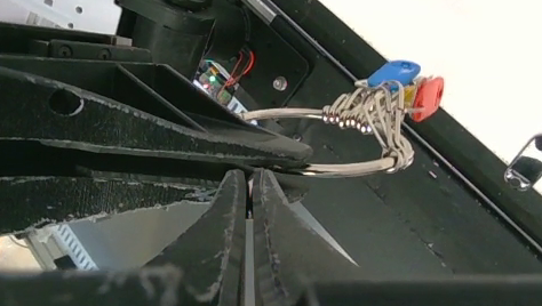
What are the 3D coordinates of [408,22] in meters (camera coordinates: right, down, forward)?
(0.115, -0.110, 0.410)

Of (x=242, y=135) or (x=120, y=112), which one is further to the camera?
(x=242, y=135)

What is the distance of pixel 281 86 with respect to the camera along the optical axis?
1.578 feet

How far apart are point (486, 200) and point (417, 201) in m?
0.055

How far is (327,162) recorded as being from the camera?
47.6 centimetres

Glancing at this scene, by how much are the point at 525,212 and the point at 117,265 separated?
51.8cm

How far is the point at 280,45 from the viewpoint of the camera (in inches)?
18.76

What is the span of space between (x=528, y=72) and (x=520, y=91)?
1.5 centimetres

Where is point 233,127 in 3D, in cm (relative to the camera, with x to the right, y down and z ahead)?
(-1.4, -1.0, 18.9)

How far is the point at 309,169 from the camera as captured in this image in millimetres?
185

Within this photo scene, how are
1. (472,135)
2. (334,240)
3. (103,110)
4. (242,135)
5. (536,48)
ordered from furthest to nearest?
(334,240) > (472,135) > (536,48) > (242,135) > (103,110)

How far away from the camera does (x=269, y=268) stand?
0.079 m

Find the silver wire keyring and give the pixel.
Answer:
(358, 171)

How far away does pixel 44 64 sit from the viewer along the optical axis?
16.3cm

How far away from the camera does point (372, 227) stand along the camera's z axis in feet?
1.527

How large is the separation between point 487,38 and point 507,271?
18.8 centimetres

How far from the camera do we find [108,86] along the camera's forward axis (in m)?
0.188

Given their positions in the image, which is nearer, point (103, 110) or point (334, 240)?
point (103, 110)
